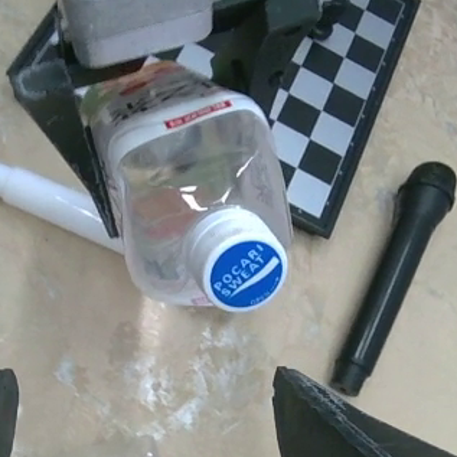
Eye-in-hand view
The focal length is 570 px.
the white bottle cap seen at column 235, row 258 distance to camera - 178mm
breadth of the white bottle cap seen at column 235, row 258 - 28mm
the black microphone z distance from camera - 498mm
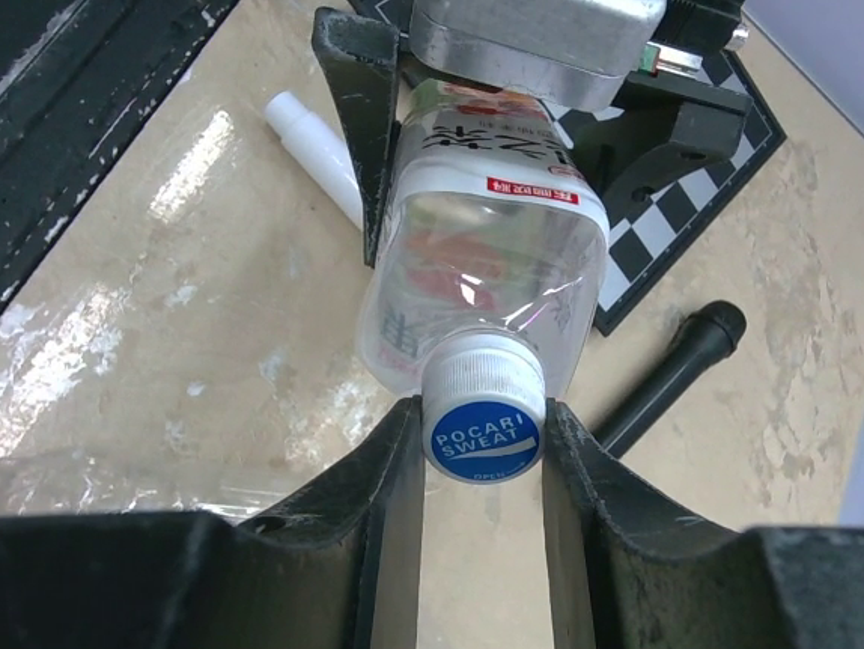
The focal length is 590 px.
the white bottle cap seen at column 483, row 383 distance to camera - 131mm
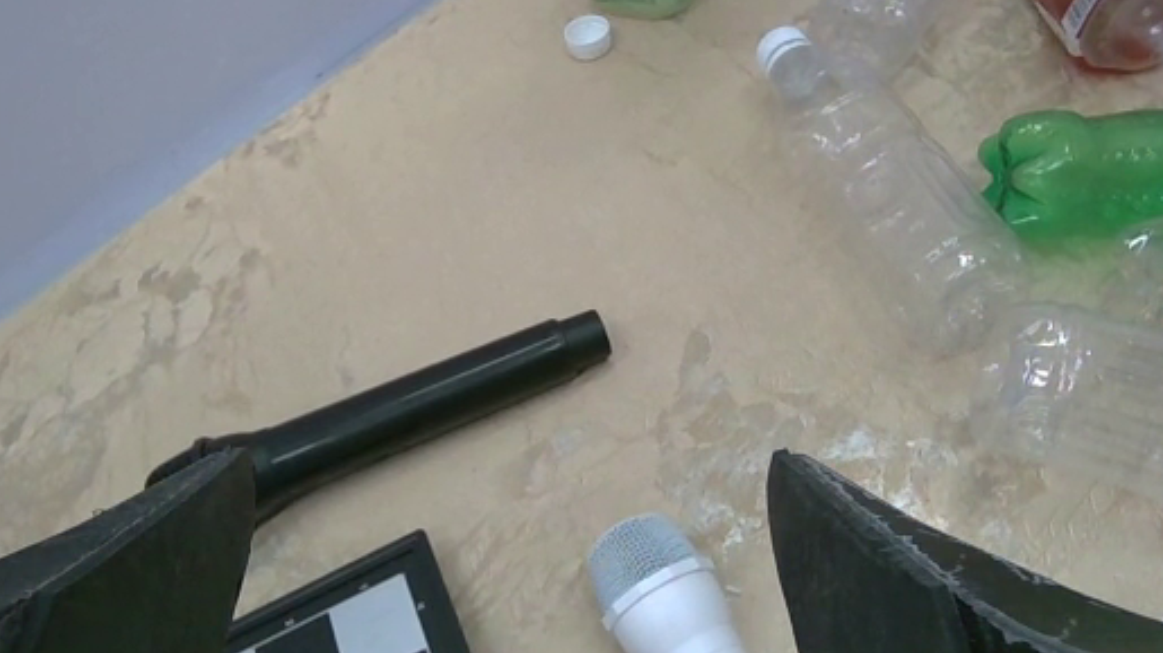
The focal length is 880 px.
the white bottle cap seen at column 590, row 35 distance to camera - 588mm
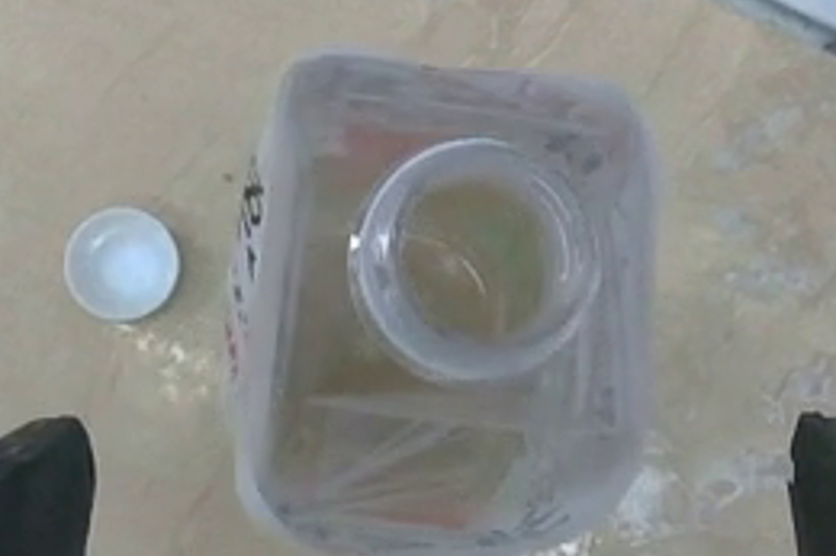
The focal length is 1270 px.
the bottle seen at column 506, row 409 distance to camera - 185mm
